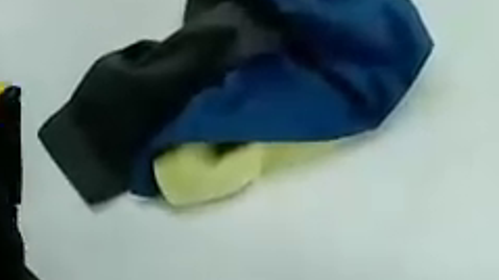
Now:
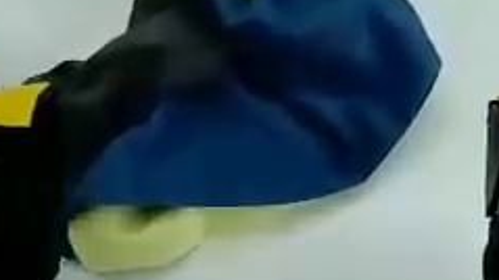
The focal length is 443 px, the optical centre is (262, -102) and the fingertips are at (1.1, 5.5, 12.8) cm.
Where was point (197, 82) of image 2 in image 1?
[258, 54]
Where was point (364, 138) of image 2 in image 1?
[379, 95]
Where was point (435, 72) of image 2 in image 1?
[428, 48]
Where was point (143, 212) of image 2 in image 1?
[217, 149]
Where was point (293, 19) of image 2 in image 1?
[330, 11]
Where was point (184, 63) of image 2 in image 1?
[245, 41]
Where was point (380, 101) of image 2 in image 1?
[392, 69]
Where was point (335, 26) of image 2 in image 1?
[360, 16]
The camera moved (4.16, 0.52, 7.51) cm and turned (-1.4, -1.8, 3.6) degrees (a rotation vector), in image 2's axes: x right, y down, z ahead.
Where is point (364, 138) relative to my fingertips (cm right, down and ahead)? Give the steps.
Same point in image 1: (379, 95)
Lens distortion: too large to triangulate
Depth by eye ≈ 16.9 cm
Right of the camera ≈ 4.4 cm
Down from the camera ≈ 10.5 cm
Offset = (right, down, depth) - fingertips = (4.4, 10.5, 16.9) - (1.1, 5.5, 12.8) = (3.3, 5.0, 4.1) cm
Between the fingers? no
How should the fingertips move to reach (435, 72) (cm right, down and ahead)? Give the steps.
Same point in image 1: (428, 48)
Lens distortion: large, but it mostly cancels out here
Without the rotation = (428, 48) rotated by (1.4, 1.8, -3.6) degrees = (452, 27)
Parallax in y = 27 - 72 = -45 px
Pixels from centre = 27 - (-102) = 129 px
Depth = (focal length * move down - pixels from centre * move ahead) / parallax = (443 * 0.52 - 129 * 7.51) / (-45) = (230.36 - 968.79) / (-45) = -738.43 / (-45) = 16.4 cm
Right of the camera ≈ 7.2 cm
Down from the camera ≈ 7.2 cm
Offset = (right, down, depth) - fingertips = (7.2, 7.2, 16.4) - (1.1, 5.5, 12.8) = (6.1, 1.7, 3.6) cm
Between the fingers? no
